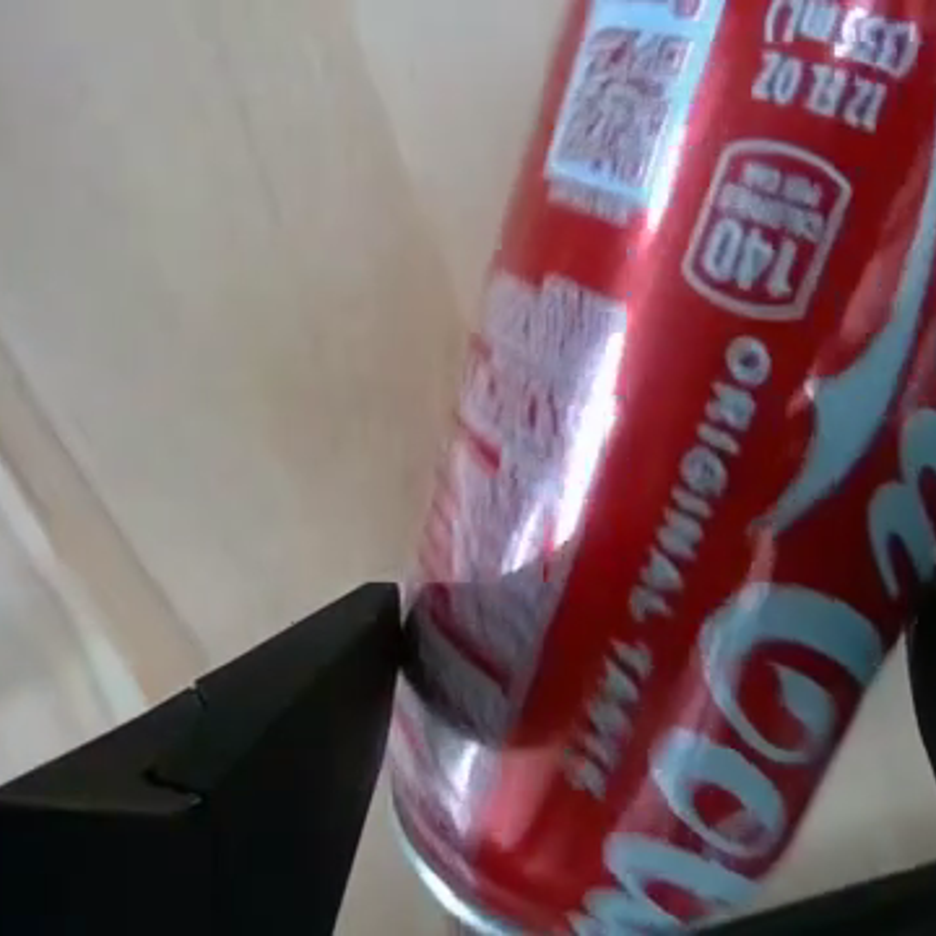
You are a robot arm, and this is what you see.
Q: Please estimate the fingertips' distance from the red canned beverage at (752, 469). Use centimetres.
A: 3.8 cm
